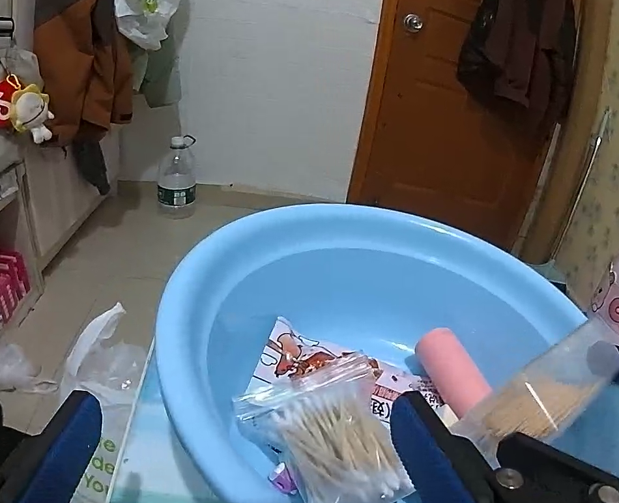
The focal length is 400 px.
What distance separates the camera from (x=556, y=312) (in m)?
0.232

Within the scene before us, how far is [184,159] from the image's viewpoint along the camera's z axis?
1.507 meters

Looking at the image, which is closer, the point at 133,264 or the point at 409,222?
the point at 409,222

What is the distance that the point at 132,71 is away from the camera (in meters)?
0.985

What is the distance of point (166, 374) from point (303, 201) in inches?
63.94

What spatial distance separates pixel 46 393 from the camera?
2.464 feet

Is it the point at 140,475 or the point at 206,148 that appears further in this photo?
the point at 206,148

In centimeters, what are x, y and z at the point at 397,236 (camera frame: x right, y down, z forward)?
(6.5, -1.1, 29.1)

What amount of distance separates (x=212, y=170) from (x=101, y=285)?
28.68 inches

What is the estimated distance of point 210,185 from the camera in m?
1.679

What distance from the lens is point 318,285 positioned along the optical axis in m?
0.276

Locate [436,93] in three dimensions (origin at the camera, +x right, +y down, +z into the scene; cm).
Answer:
(53.6, -64.4, 149.6)

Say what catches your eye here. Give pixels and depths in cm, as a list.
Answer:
- printed snack packet [311, 357]: 24.7 cm
- pink cylindrical tube [454, 371]: 25.0 cm

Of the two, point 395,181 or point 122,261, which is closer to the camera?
point 122,261

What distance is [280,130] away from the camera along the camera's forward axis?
62.14 inches

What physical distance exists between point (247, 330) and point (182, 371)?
0.098 m

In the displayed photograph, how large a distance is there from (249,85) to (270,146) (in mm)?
273

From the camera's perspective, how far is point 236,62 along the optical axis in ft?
4.650
